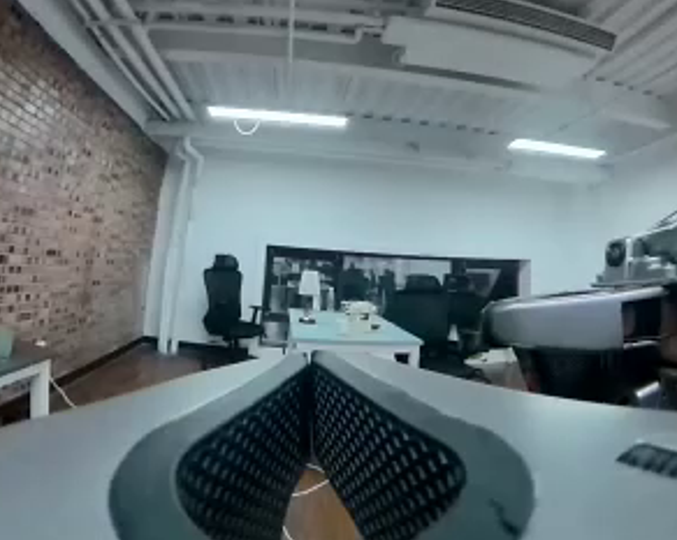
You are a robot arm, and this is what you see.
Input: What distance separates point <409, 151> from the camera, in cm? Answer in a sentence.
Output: From where the picture was taken, point <409, 151> is about 363.0 cm away.
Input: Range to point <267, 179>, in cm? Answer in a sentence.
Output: The z-distance from the camera to point <267, 179> is 400.9 cm.
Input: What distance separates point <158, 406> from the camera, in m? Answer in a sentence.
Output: In camera coordinates, point <158, 406> has a depth of 0.072 m.
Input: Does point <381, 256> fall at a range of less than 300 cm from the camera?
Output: No.
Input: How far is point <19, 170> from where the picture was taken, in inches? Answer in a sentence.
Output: The range from the camera to point <19, 170> is 60.0 in.
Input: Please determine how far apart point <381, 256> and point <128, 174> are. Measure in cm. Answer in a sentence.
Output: Point <381, 256> and point <128, 174> sit about 305.3 cm from each other.
